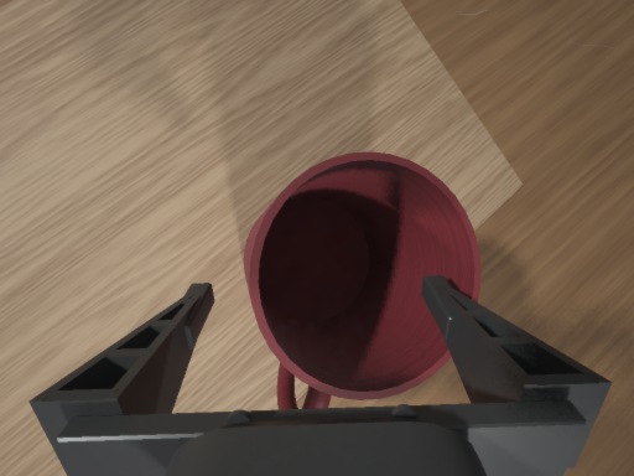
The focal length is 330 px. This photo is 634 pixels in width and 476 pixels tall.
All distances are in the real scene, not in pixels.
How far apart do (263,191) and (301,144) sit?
1.67 inches

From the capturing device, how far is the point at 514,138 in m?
0.27

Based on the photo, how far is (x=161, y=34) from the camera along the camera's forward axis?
0.690 feet

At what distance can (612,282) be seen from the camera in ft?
0.97

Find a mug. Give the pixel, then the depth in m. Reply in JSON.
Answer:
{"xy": [357, 277], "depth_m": 0.234}

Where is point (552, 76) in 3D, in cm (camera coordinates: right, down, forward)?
(20.0, -13.7, 28.3)

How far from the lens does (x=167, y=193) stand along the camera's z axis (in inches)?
8.27

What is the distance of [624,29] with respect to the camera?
11.89 inches

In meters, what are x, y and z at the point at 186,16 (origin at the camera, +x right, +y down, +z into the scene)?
(-0.084, -0.142, 0.214)

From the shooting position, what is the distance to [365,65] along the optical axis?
0.24 meters

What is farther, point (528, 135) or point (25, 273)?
point (528, 135)

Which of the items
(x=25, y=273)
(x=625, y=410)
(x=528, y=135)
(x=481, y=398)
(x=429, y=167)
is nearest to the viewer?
(x=481, y=398)

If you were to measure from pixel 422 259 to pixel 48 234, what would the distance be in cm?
21.2

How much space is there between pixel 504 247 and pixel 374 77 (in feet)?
0.55

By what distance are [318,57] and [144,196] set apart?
0.15 m

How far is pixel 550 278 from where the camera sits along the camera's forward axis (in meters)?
0.28

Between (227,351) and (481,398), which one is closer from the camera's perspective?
(481,398)

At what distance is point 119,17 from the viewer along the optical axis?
205 millimetres
